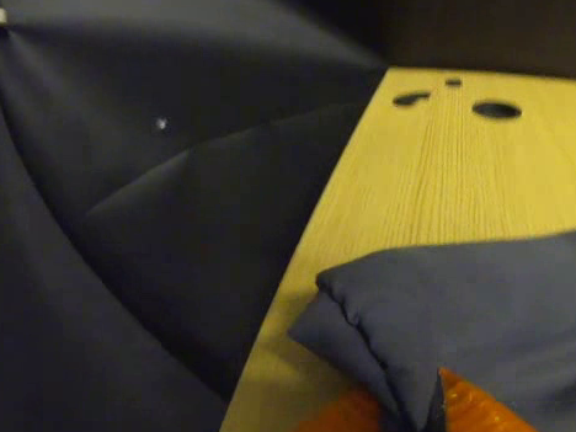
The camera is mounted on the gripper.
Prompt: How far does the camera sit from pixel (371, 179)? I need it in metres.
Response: 0.306m

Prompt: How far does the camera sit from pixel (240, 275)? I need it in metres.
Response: 0.539m

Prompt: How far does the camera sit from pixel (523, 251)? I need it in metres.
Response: 0.187m

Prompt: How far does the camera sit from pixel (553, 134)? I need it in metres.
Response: 0.306m

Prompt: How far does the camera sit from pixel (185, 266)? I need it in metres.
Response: 0.506m

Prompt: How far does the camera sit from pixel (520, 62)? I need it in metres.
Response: 0.400m

